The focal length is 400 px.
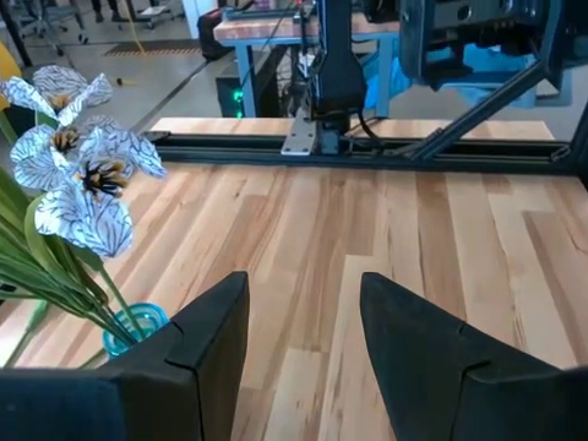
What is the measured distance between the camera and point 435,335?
0.07 metres

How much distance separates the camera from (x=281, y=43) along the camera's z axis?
5.314 feet

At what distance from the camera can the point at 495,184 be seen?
0.60m

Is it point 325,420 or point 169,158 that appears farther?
point 169,158

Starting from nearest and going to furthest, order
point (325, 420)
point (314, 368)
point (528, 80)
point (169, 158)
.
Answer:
point (325, 420), point (314, 368), point (528, 80), point (169, 158)

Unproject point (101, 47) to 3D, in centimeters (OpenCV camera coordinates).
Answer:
(-238.7, -214.0, 476.2)

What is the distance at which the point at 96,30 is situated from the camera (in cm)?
503.2

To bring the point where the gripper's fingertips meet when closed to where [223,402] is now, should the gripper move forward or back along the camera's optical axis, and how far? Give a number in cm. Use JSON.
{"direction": "back", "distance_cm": 3.7}

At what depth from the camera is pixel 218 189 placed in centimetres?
64.4

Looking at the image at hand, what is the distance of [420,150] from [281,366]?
0.41 metres

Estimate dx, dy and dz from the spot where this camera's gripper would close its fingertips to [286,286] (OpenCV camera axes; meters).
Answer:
(-0.015, 0.057, 0.360)

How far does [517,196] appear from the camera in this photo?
1.878 ft

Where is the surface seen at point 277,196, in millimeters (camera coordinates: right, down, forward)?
(-27, -37, 616)

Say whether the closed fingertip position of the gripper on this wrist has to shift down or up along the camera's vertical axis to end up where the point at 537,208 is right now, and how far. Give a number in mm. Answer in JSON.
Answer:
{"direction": "up", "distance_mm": 36}

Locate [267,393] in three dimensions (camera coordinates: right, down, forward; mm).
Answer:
(-25, 161, 366)

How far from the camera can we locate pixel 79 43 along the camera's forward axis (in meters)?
4.81

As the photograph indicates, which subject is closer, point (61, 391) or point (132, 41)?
point (61, 391)

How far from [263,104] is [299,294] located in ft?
5.78

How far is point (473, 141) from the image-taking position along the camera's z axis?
0.66 m

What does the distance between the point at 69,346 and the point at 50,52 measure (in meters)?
5.10

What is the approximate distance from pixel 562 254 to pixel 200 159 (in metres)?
0.56

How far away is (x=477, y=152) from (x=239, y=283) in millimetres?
648

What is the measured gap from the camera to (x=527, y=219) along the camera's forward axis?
1.743 ft

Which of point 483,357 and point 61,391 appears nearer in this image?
point 61,391

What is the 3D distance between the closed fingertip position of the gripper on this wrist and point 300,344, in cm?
31.5

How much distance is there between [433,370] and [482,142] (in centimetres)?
66.6

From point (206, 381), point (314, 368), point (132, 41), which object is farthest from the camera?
point (132, 41)
